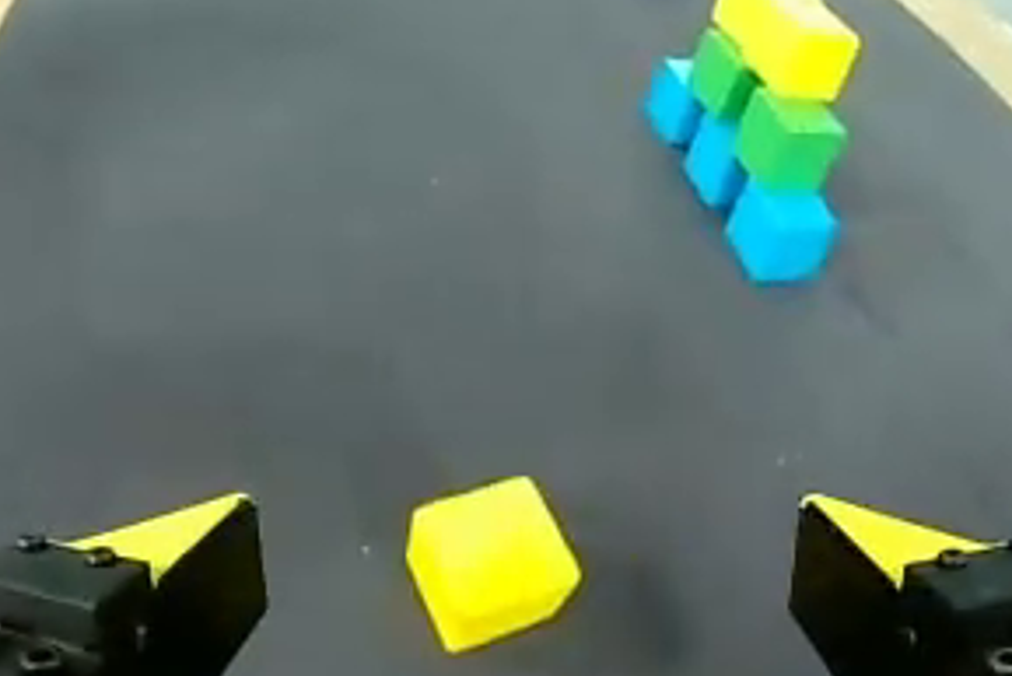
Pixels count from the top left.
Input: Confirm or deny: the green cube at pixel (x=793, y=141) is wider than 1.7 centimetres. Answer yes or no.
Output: Yes
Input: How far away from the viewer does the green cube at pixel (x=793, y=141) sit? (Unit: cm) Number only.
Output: 26.1
